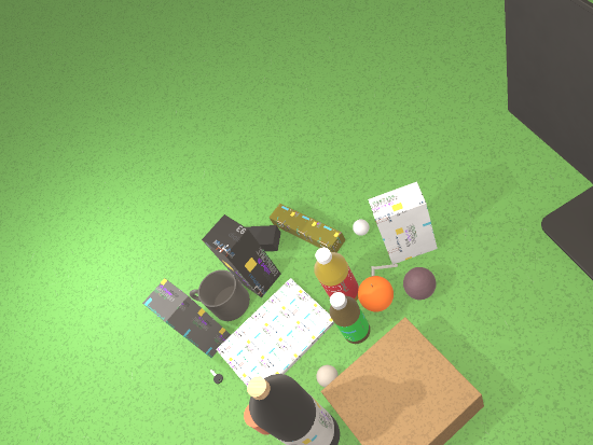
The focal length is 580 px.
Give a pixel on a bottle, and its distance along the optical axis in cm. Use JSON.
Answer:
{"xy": [348, 318], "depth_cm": 108.1}

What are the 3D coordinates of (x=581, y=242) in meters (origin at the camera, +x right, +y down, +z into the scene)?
(0.571, 0.042, 1.116)

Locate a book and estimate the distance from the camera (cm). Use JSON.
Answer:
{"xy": [276, 334], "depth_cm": 122.9}

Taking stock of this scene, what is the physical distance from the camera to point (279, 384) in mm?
889

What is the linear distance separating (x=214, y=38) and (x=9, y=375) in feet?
3.777

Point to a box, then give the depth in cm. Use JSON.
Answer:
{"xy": [242, 255], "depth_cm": 118.6}

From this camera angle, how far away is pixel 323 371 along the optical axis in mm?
1117

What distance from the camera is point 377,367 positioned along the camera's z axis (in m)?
1.052

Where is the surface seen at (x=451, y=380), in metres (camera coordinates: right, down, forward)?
(0.271, 0.278, 0.996)

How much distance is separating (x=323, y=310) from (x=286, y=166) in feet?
1.433

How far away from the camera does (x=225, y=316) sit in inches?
50.21

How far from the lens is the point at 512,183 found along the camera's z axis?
1250mm

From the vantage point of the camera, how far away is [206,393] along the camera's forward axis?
4.007 feet

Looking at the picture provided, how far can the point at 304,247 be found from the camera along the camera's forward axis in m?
1.339

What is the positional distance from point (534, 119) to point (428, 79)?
0.446 m

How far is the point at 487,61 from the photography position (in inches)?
57.69

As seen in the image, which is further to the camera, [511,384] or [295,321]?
[295,321]

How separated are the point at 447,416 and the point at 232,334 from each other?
0.501 meters
